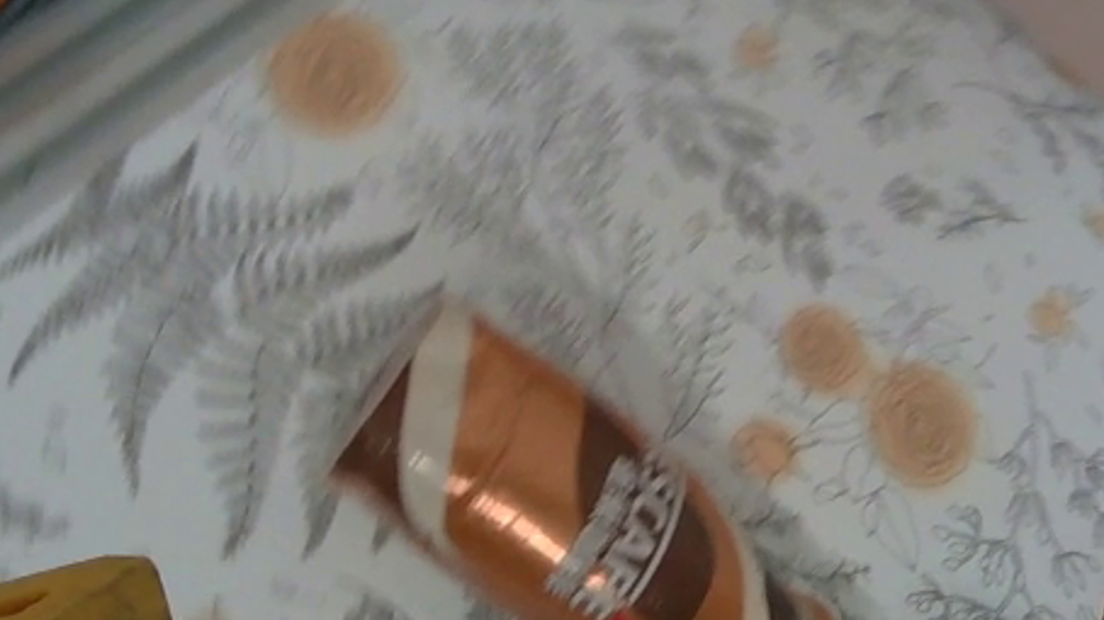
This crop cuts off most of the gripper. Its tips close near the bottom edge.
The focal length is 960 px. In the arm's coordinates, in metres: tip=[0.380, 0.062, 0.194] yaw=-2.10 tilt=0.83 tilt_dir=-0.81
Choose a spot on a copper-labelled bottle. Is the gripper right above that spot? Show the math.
Copper-labelled bottle: pixel (579, 526)
Spot straight below the gripper: (468, 594)
Offset right in the picture ≈ 0.021 m
Offset up in the picture ≈ 0.015 m
Picture right, in the arm's axes = (cos(yaw), sin(yaw)) = (cos(-2.10), sin(-2.10)) = (-0.505, -0.863)
Picture up, in the arm's axes = (-sin(yaw), cos(yaw)) = (0.863, -0.505)
Move = offset right × picture right + offset up × picture up = 0.021 × (-0.505, -0.863) + 0.015 × (0.863, -0.505) = (0.002, -0.026) m
Goal = tip + move = (0.380, 0.062) + (0.002, -0.026) = (0.382, 0.036) m
Length of the move = √(0.002² + (-0.026)²) = 0.026 m
Lined up (within 0.02 m)? 0.026 ≥ 0.02, so no
